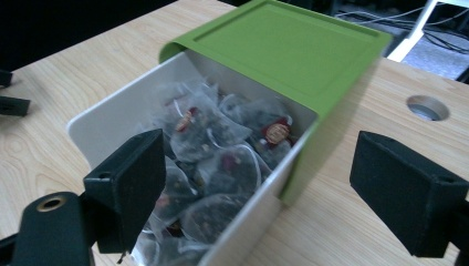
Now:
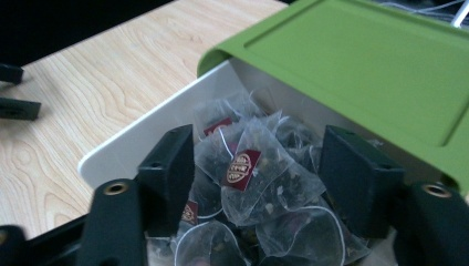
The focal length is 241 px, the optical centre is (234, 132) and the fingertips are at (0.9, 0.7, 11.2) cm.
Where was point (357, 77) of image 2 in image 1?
[276, 58]
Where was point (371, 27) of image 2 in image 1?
[294, 24]
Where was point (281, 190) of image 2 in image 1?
[211, 132]
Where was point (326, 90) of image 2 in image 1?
[252, 68]
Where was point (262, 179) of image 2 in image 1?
[198, 125]
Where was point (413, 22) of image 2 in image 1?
[325, 20]
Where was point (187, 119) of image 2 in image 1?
[152, 97]
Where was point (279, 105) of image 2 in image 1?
[229, 88]
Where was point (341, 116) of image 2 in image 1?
[260, 84]
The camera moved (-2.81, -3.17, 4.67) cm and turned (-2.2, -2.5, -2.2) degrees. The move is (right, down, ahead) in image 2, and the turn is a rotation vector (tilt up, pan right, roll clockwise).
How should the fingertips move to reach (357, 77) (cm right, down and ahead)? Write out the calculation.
Match in image 1: (276, 58)
Lens distortion: small
Without the rotation = (276, 58) rotated by (2.2, 2.5, 2.2) degrees = (291, 49)
Parallax in x = 291 - 357 = -66 px
Pixels from centre = 291 - 234 = 57 px
Depth = (focal length * move right - pixels from centre * move ahead) / parallax = (241 * (-2.81) - 57 * 4.67) / (-66) = (-677.21 - 266.19) / (-66) = -943.4 / (-66) = 14.3 cm
Right of the camera = (x - centre x) * depth / focal length = (357 - 234) * 14.3 / 241 = 7.3 cm
Down from the camera = (y - centre y) * depth / focal length = (77 - 132) * 14.3 / 241 = -3.3 cm
From the fingertips = (right, down, depth) - fingertips = (7.3, -3.3, 14.3) - (0.9, 0.7, 11.2) = (6.4, -4.0, 3.1) cm
Between the fingers? no
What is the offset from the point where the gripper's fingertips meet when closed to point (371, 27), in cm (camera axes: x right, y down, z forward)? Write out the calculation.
Match in image 1: (294, 24)
Lens distortion: small
Without the rotation = (294, 24) rotated by (2.2, 2.5, 2.2) degrees = (311, 14)
Parallax in x = 311 - 371 = -60 px
Pixels from centre = 311 - 234 = 77 px
Depth = (focal length * move right - pixels from centre * move ahead) / parallax = (241 * (-2.81) - 77 * 4.67) / (-60) = (-677.21 - 359.59) / (-60) = -1036.8 / (-60) = 17.3 cm
Right of the camera = (x - centre x) * depth / focal length = (371 - 234) * 17.3 / 241 = 9.8 cm
Down from the camera = (y - centre y) * depth / focal length = (27 - 132) * 17.3 / 241 = -7.5 cm
From the fingertips = (right, down, depth) - fingertips = (9.8, -7.5, 17.3) - (0.9, 0.7, 11.2) = (8.9, -8.2, 6.1) cm
Between the fingers? no
